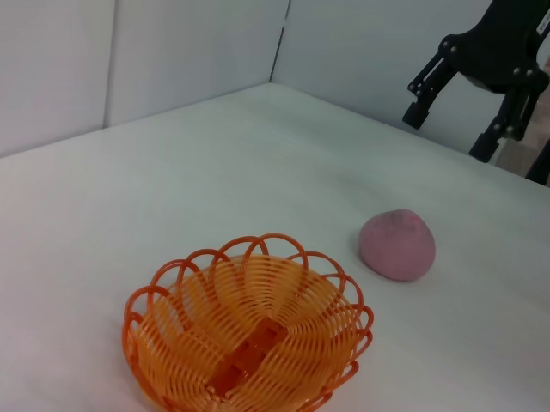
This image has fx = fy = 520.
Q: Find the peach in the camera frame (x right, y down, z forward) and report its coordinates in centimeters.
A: 10.3, 3.0, 42.5
